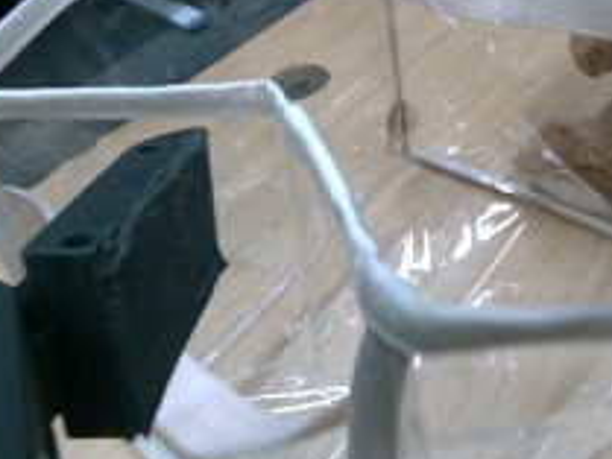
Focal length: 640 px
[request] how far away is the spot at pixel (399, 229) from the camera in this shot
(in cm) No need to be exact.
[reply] ~39 centimetres
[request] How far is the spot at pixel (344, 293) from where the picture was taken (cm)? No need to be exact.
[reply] ~37 centimetres
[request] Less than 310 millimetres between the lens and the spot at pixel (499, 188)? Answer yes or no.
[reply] no
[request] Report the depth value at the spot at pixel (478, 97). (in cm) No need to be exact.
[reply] ~46 centimetres
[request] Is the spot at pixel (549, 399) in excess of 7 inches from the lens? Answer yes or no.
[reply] yes
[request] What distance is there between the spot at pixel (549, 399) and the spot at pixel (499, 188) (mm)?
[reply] ~143 millimetres
